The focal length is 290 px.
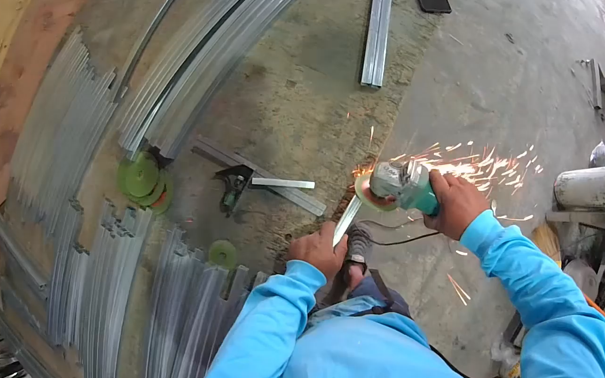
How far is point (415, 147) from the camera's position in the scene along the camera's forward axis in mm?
1241

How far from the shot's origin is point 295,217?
22.09 inches

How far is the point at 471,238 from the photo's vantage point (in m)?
0.382

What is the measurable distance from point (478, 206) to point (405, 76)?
0.322 m

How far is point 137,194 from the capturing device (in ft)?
1.936

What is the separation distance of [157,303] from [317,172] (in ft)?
1.491

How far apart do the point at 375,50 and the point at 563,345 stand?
60.4 centimetres

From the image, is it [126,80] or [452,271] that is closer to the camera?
[126,80]

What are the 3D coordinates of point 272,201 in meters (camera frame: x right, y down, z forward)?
(-0.060, 0.023, 0.568)

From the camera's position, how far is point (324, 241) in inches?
19.28

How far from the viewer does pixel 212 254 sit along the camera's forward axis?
56.6 centimetres

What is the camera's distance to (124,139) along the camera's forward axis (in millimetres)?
572

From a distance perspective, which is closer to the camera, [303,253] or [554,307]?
[554,307]

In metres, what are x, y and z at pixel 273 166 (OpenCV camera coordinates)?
(-0.057, -0.044, 0.573)

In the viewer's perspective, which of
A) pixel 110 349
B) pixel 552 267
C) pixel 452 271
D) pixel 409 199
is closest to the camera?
pixel 552 267

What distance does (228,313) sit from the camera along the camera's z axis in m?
0.548

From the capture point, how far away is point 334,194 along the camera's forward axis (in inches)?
21.99

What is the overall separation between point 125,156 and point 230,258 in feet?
1.195

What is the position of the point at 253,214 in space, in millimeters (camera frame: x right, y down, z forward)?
(-97, 50, 569)

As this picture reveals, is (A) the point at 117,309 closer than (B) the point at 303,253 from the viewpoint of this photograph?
No

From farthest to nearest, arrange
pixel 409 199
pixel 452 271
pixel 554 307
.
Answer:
pixel 452 271 > pixel 409 199 > pixel 554 307

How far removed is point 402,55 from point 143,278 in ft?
2.522

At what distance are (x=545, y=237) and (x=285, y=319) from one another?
1470mm
